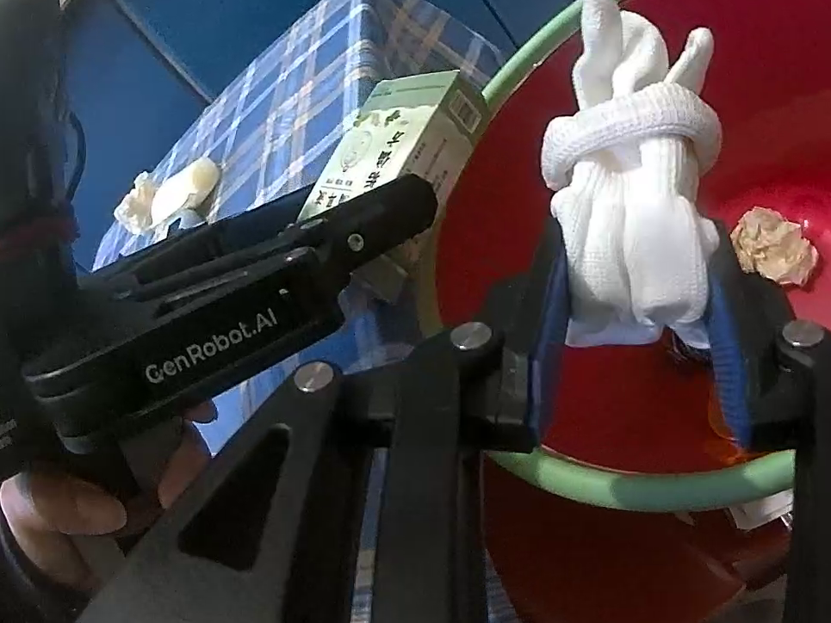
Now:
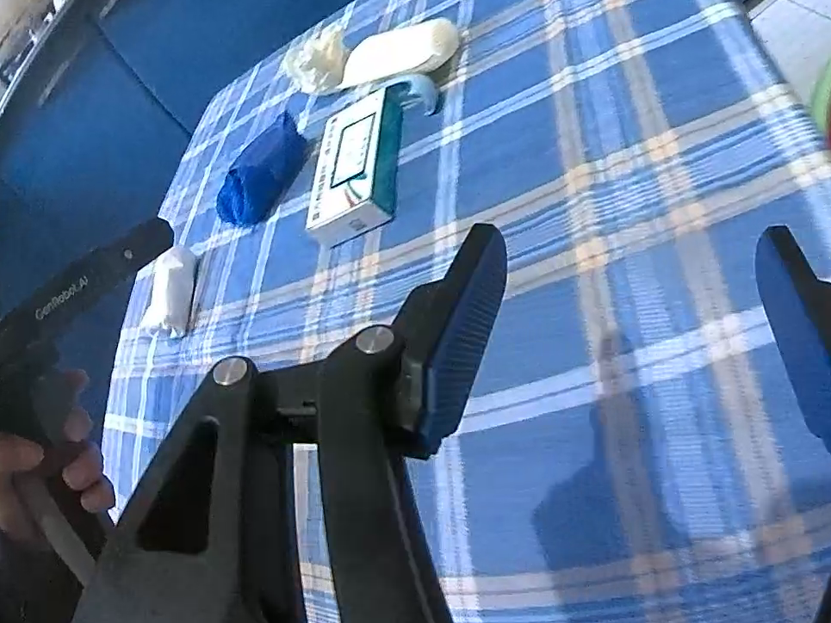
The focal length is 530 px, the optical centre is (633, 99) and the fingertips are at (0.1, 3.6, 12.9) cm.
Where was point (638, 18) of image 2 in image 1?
[309, 135]
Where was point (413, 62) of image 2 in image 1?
[182, 201]
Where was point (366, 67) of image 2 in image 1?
[161, 208]
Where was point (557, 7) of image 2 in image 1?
[271, 132]
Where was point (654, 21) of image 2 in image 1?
[316, 136]
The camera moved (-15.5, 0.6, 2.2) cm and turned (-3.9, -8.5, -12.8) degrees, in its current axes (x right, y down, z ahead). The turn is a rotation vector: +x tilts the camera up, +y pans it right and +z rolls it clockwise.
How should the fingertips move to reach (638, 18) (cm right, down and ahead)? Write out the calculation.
In image 1: (309, 135)
Lens distortion: too large to triangulate
Estimated depth ≈ 28.1 cm
Right of the camera = (x - centre x) · depth / focal length = (638 - 633) · 28.1 / 530 = 0.3 cm
Down from the camera = (y - centre y) · depth / focal length = (18 - 99) · 28.1 / 530 = -4.3 cm
From the fingertips = (right, down, depth) - fingertips = (0.3, -4.3, 28.1) - (0.1, 3.6, 12.9) = (0.2, -7.9, 15.2) cm
Is that point where the fingertips would close? no
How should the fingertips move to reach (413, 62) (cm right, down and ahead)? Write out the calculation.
In image 1: (182, 201)
Lens distortion: too large to triangulate
Estimated depth ≈ 29.7 cm
Right of the camera ≈ -13.1 cm
Down from the camera ≈ -2.2 cm
From the fingertips = (right, down, depth) - fingertips = (-13.1, -2.2, 29.7) - (0.1, 3.6, 12.9) = (-13.2, -5.8, 16.8) cm
Is that point where the fingertips would close? no
